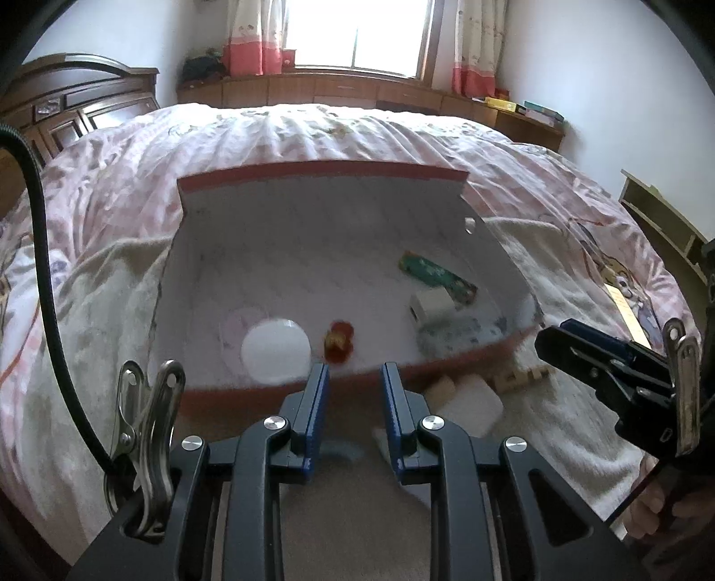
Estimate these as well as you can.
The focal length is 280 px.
estimated depth of the surface at (431, 385) (centimetres)	16.8
more distant of the surface at (573, 254) / the round white lid	surface at (573, 254)
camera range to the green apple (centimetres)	no green apple in this image
